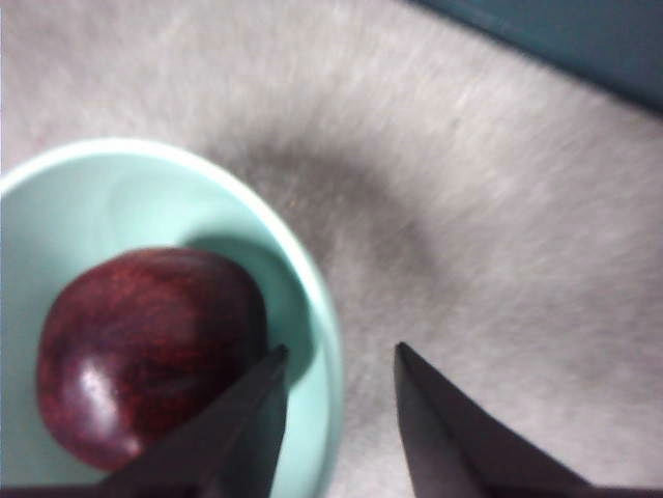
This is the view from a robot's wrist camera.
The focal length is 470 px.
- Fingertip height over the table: 3 cm
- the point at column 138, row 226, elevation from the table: 2 cm
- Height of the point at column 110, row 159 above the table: 4 cm
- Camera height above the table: 15 cm
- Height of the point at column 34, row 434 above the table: 4 cm
